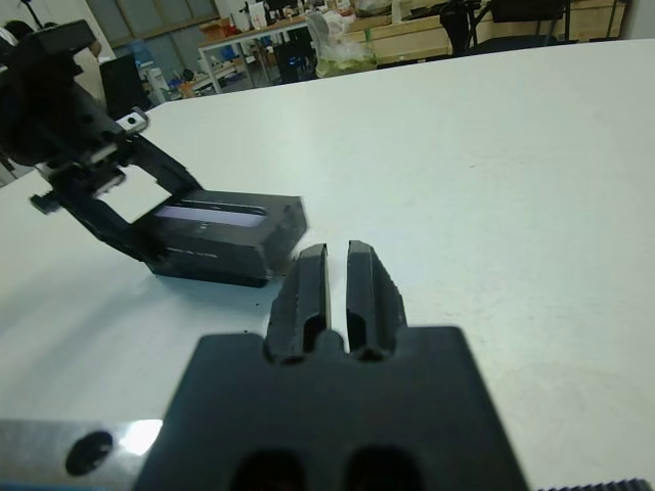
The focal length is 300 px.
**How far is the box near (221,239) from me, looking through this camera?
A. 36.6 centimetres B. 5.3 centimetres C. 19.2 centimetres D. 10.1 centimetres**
C. 19.2 centimetres

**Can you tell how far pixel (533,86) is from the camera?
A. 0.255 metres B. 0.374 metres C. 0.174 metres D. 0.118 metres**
B. 0.374 metres

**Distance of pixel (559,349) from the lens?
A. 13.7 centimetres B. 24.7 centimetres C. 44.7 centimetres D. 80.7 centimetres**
A. 13.7 centimetres

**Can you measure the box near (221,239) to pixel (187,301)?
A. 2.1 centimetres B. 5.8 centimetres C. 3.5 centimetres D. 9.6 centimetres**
B. 5.8 centimetres

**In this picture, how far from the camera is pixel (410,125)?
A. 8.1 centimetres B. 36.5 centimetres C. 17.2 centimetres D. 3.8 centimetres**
B. 36.5 centimetres

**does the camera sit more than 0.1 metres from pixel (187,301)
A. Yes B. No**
A. Yes

